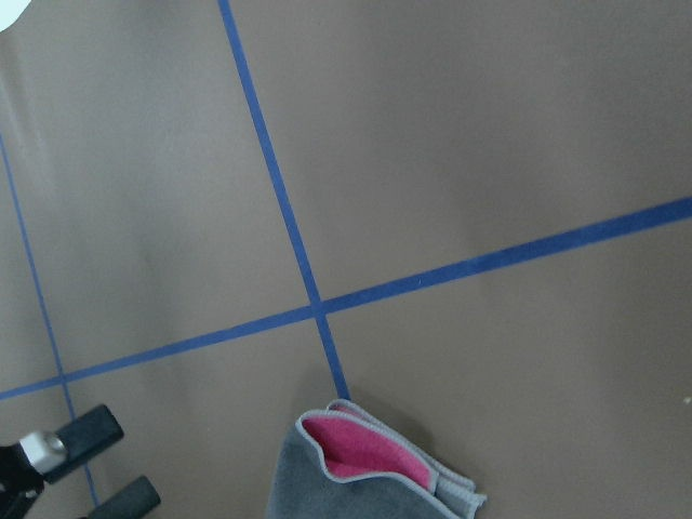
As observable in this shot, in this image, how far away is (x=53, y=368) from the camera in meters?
0.595

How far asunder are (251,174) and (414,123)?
0.462ft

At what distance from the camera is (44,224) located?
0.568 metres

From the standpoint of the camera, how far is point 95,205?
19.99 inches

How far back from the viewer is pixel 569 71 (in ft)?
0.844

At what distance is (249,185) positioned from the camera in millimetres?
388

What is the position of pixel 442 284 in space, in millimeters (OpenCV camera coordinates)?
(60, 17, 308)

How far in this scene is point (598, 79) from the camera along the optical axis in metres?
0.250

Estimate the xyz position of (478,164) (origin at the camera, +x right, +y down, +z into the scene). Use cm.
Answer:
(7.6, -5.4, 28.8)

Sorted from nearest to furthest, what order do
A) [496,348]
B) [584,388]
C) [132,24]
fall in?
[584,388]
[496,348]
[132,24]

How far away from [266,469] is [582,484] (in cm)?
24.5

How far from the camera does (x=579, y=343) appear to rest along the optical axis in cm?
26.9

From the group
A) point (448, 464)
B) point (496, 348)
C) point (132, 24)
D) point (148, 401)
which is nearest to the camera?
point (496, 348)

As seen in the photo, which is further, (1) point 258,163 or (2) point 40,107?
(2) point 40,107

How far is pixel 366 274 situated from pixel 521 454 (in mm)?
145

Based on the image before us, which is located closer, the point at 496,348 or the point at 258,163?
the point at 496,348

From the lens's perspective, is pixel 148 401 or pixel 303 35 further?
pixel 148 401

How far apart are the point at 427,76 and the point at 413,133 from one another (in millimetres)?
34

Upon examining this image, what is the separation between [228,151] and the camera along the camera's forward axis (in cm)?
39.6

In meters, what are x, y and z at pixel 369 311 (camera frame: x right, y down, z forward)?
(0.016, 0.037, 0.339)

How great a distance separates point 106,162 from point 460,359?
0.388 m

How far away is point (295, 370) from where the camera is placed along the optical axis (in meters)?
0.381

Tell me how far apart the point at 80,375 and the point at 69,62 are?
0.337m
